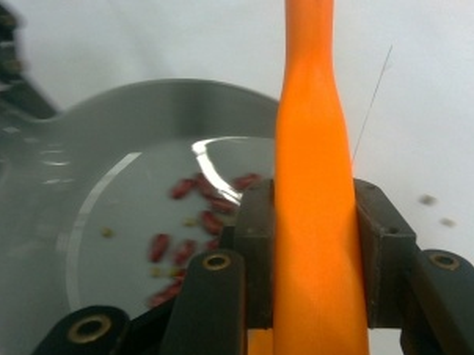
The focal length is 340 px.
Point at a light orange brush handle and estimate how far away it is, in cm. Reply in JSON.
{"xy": [319, 325], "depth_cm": 7.5}
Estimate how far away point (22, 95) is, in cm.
17.4
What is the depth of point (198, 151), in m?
0.216
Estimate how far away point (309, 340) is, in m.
0.074
